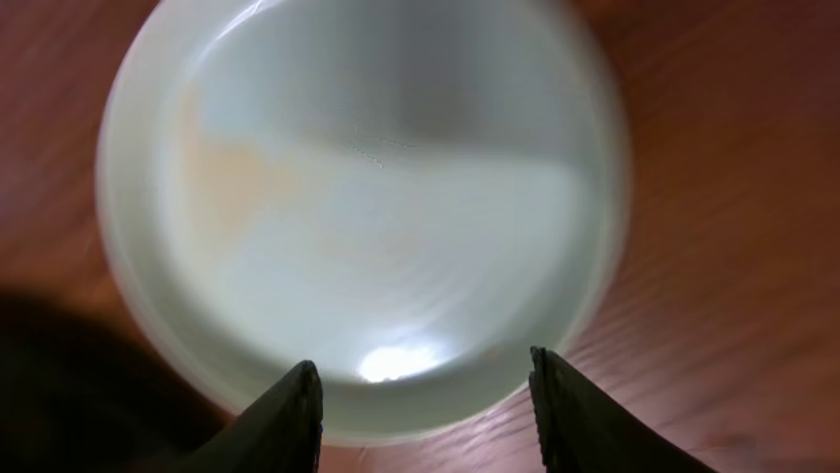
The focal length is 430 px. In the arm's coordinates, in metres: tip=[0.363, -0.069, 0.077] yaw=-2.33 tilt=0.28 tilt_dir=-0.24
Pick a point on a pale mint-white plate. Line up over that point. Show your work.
Pale mint-white plate: at (360, 196)
Spot straight below the gripper: (446, 282)
Error right in the picture ≈ -0.036 m
Error up in the picture ≈ 0.035 m
Picture right, in the arm's axes = (cos(yaw), sin(yaw)) = (cos(-2.33), sin(-2.33)) = (-0.688, -0.725)
Picture up, in the arm's axes = (-sin(yaw), cos(yaw)) = (0.725, -0.688)
Move = error right × picture right + error up × picture up = -0.036 × (-0.688, -0.725) + 0.035 × (0.725, -0.688) = (0.050, 0.002) m
New position = tip + move = (0.363, -0.069) + (0.050, 0.002) = (0.413, -0.067) m
Distance to move = √(0.050² + 0.002²) = 0.050 m
Lined up before the move (within 0.02 m)? 0.050 ≥ 0.02, so no
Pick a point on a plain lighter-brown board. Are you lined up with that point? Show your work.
Plain lighter-brown board: at (706, 347)
Spot straight below the gripper: (446, 282)
Error right in the picture ≈ 0.105 m
Error up in the picture ≈ -0.023 m
Picture right, in the arm's axes = (cos(yaw), sin(yaw)) = (cos(-2.33), sin(-2.33)) = (-0.688, -0.725)
Picture up, in the arm's axes = (-sin(yaw), cos(yaw)) = (0.725, -0.688)
Move = error right × picture right + error up × picture up = 0.105 × (-0.688, -0.725) + (-0.023) × (0.725, -0.688) = (-0.089, -0.060) m
New position = tip + move = (0.363, -0.069) + (-0.089, -0.060) = (0.274, -0.129) m
Distance to move = √((-0.089)² + (-0.060)²) = 0.107 m
Lined up (within 0.02 m)? 0.107 ≥ 0.02, so no
